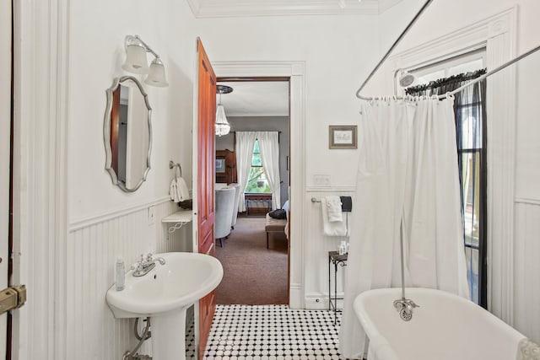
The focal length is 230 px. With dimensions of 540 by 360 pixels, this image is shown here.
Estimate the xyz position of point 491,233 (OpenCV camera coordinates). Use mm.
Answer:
(1468, 358, 1547)

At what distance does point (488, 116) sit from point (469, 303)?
3.90 ft

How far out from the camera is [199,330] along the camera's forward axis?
1606 millimetres

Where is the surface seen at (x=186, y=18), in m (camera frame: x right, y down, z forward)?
(-0.75, -1.46, 2.10)

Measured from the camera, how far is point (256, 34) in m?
2.28

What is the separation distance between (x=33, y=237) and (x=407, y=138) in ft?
6.00

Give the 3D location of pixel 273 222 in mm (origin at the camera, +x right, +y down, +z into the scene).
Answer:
(66, 746, 4047)

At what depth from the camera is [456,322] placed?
1.34 meters

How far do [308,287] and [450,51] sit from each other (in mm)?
2309

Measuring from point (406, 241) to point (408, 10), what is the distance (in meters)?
1.96

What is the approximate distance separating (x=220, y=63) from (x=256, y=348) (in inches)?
99.0

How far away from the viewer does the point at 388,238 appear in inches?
56.9

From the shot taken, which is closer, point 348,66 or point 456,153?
point 456,153

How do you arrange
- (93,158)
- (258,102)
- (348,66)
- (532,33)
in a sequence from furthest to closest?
1. (258,102)
2. (348,66)
3. (532,33)
4. (93,158)

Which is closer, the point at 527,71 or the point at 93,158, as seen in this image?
the point at 93,158

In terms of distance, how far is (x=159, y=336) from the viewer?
1.18 m

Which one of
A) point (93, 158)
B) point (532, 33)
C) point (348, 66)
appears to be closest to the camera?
point (93, 158)

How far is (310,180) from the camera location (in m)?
2.28

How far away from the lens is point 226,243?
4.30 metres

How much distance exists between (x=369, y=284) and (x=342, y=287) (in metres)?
0.98

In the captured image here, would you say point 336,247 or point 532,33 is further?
point 336,247

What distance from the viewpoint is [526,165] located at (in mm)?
1414

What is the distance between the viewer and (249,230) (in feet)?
17.0
